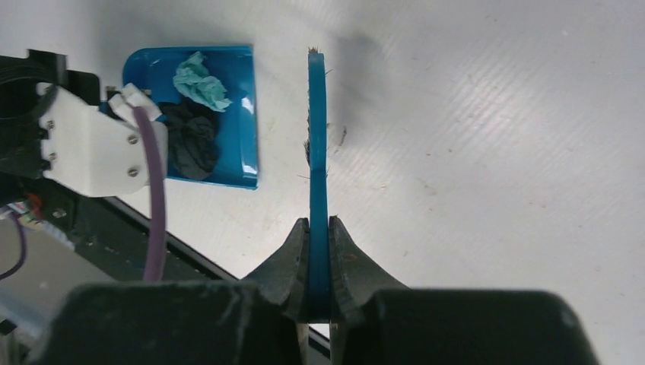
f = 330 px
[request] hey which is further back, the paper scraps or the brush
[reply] paper scraps
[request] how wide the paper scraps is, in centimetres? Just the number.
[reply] 3.3
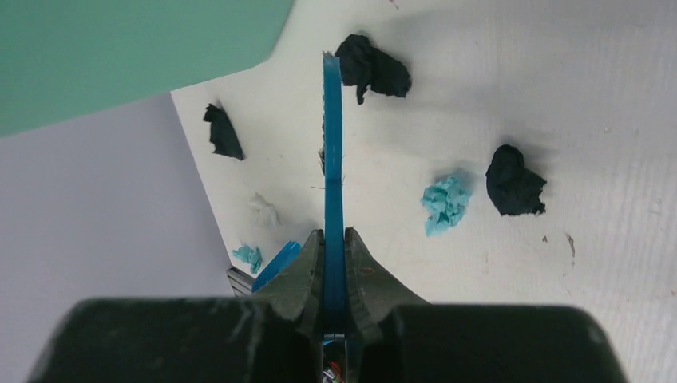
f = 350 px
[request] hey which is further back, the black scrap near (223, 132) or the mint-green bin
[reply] black scrap
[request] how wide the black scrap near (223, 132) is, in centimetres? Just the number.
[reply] 3.6
